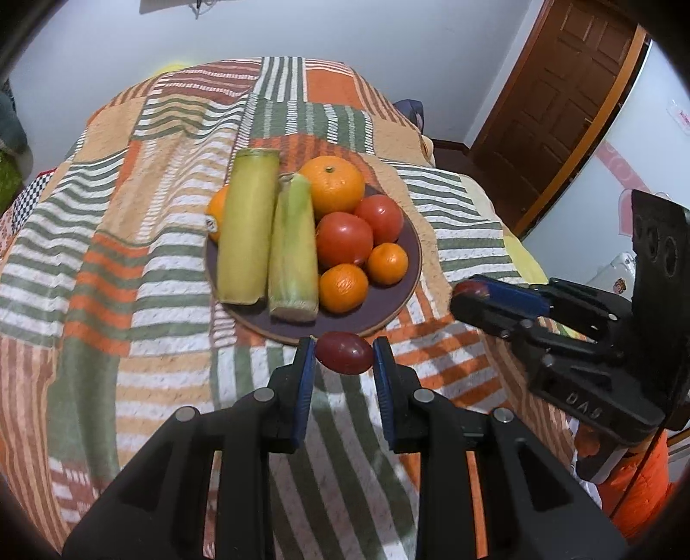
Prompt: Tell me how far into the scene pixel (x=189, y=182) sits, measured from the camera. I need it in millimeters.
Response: The distance between the lens and pixel (x=189, y=182) is 228 mm.

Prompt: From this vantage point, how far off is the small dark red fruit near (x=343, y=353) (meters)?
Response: Measured from the camera, the small dark red fruit near (x=343, y=353) is 0.110 m away.

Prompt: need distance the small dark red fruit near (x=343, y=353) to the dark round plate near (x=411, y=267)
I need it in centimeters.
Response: The distance of the small dark red fruit near (x=343, y=353) from the dark round plate near (x=411, y=267) is about 13.4 cm.

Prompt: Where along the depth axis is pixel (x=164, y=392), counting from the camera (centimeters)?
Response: The camera is separated from pixel (x=164, y=392) by 13.8 cm.

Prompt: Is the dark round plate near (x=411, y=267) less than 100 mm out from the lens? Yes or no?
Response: No

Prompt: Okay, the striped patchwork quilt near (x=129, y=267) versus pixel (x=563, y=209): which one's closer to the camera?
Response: The nearer to the camera, of the striped patchwork quilt near (x=129, y=267) and pixel (x=563, y=209), is the striped patchwork quilt near (x=129, y=267).

